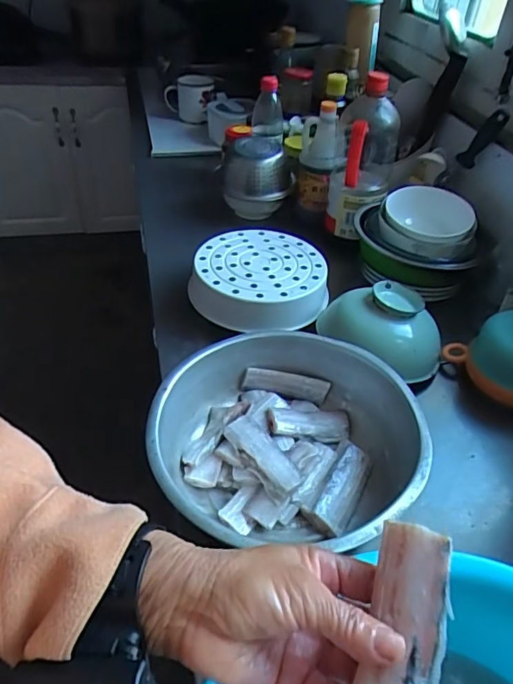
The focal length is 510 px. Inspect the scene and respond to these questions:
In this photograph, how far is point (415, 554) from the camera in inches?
10.19

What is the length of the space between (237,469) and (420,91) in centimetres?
77.1

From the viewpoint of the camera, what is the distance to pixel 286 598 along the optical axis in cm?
24.2

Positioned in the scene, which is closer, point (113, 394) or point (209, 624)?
point (209, 624)

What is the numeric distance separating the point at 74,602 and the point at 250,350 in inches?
15.82

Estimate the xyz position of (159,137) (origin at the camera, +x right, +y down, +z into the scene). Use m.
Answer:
(-0.264, -0.557, 1.385)

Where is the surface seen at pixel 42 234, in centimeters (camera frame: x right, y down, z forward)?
(-88.0, -44.1, 208.9)

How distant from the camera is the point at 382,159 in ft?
2.913

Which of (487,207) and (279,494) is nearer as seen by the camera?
(279,494)

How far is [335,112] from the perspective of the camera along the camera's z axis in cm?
90.9

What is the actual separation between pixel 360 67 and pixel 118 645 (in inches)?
43.41

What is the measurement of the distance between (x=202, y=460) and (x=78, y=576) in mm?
315

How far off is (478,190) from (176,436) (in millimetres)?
652

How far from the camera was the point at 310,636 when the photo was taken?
0.274 m

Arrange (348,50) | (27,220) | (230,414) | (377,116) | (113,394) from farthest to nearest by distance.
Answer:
(113,394), (27,220), (348,50), (377,116), (230,414)

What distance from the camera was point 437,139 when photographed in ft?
2.978

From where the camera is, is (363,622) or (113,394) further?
(113,394)

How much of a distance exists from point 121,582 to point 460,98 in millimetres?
924

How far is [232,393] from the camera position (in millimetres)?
629

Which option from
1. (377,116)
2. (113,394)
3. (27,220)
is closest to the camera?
(377,116)

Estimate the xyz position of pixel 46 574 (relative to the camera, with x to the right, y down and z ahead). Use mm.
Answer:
(-101, 112, 244)

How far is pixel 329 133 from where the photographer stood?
0.905 m

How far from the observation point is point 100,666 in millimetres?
231
